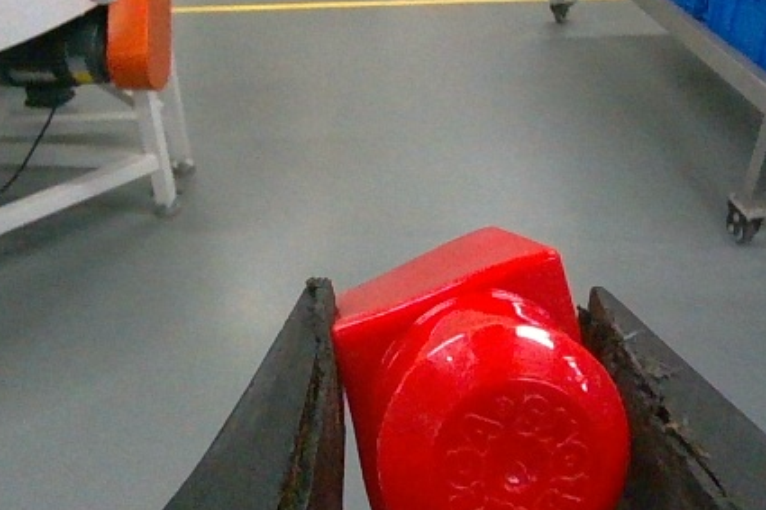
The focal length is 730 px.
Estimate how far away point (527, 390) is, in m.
0.07
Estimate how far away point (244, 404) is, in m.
0.08
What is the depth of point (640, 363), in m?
0.08
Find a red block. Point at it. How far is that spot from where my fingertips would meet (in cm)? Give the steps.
Where the fingertips would meet: at (451, 332), depth ≈ 10.1 cm
Red block: at (491, 424), depth ≈ 7.4 cm
Forward = object depth - fingertip depth = 7.4 - 10.1 = -2.7 cm
Right of the fingertips ≈ 0.2 cm
Down from the fingertips ≈ 0.3 cm
Total distance = sqrt(forward^2 + right^2 + down^2) = sqrt((-2.7)^2 + 0.2^2 + 0.3^2) = 2.7 cm
